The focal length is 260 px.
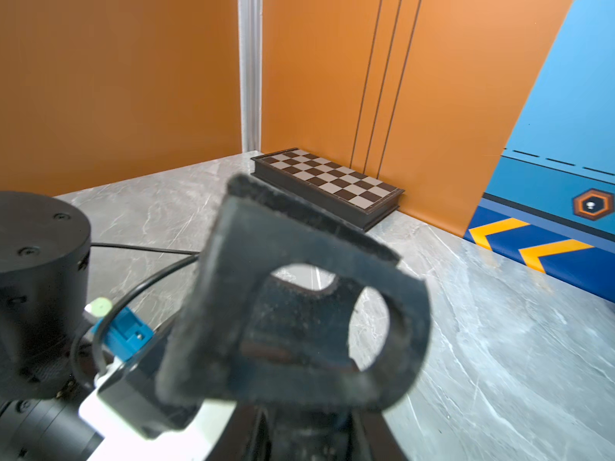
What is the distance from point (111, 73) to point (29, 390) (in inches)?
21.74

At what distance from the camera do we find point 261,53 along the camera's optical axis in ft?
2.204

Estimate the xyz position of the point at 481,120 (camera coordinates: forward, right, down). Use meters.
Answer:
(0.437, 0.295, -0.175)

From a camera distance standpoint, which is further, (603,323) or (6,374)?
(603,323)

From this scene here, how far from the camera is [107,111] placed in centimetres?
50.1

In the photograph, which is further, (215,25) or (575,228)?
(215,25)

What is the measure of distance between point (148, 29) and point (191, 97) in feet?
0.455

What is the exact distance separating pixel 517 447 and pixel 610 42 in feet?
1.506

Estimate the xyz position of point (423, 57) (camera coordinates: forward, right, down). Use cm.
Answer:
(45.5, 20.7, -28.8)

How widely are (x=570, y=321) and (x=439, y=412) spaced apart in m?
0.256

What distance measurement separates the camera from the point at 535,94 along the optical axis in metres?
0.385

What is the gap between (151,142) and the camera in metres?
0.583

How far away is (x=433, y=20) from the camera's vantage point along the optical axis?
42.8cm

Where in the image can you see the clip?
[306,288]

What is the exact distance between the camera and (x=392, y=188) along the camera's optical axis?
1.780 ft

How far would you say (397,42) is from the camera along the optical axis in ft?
1.550

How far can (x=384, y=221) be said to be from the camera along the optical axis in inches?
19.87

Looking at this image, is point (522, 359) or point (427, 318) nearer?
point (427, 318)
